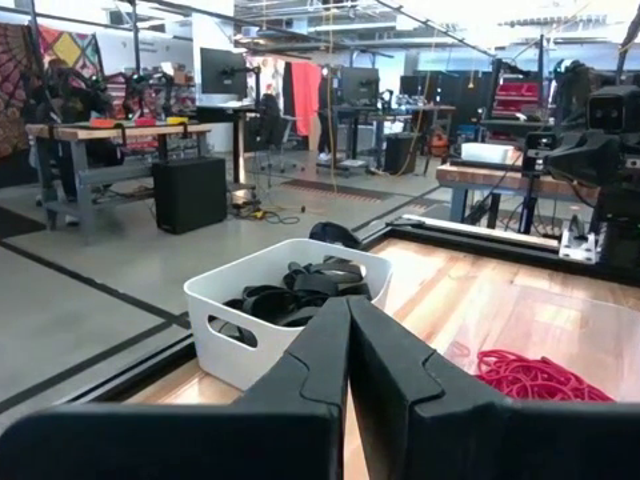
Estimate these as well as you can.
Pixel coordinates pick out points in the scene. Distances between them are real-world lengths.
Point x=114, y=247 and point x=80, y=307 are 1.03 metres apart.
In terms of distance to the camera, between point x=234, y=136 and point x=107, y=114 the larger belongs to point x=234, y=136.
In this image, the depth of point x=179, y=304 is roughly 2.43 metres.
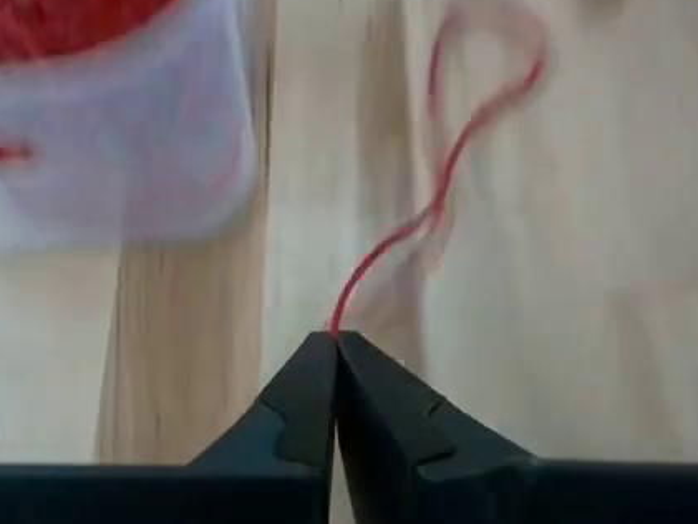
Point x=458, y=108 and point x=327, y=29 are 0.05 metres apart.
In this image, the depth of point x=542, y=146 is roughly 0.16 metres.
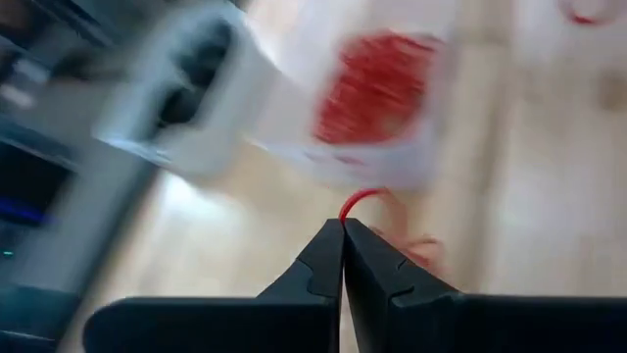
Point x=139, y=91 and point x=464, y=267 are 0.42 metres apart.
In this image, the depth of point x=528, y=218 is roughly 0.22 metres.
